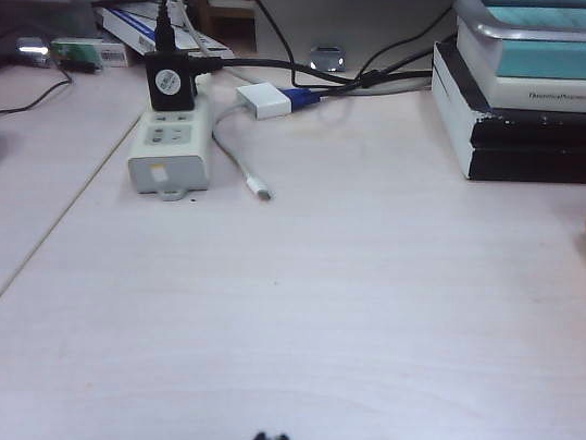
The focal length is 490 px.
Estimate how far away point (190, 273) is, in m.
0.318
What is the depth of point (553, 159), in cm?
40.5
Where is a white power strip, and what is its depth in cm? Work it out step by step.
Position in the image: (170, 150)
Edge pixels: (135, 134), (210, 138)
Apparent size = √((210 - 135)² + (138 - 134)²) = 75 px
Physical size ≈ 5.8 cm
Depth = focal length · physical size / apparent size = 490 · 5.8 / 75 = 37.9 cm
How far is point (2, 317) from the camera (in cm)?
28.7
